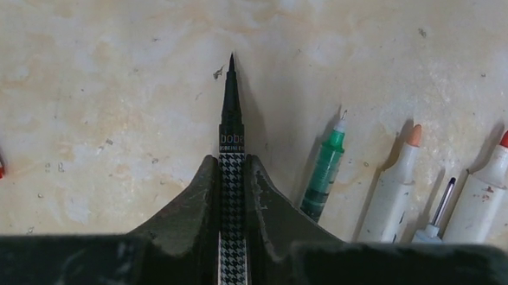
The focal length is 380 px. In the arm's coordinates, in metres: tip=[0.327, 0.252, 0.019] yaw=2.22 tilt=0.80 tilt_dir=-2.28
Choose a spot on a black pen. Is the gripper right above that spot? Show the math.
Black pen: at (231, 149)
Where the gripper would land: (236, 164)
Gap right in the image ≈ 0.000 m
Gap up in the image ≈ 0.007 m
Image right, in the arm's axes = (cos(yaw), sin(yaw)) = (cos(2.22), sin(2.22)) = (-0.605, 0.797)
Image up, in the arm's axes = (-sin(yaw), cos(yaw)) = (-0.797, -0.605)
Move = gap right · image right + gap up · image up = 0.000 · (-0.605, 0.797) + 0.007 · (-0.797, -0.605) = (-0.006, -0.004) m
New position = tip + move = (0.327, 0.252) + (-0.006, -0.004) = (0.321, 0.248) m
Distance to move = √((-0.006)² + (-0.004)²) = 0.007 m
Lined up (within 0.02 m)? 0.007 < 0.02, so yes
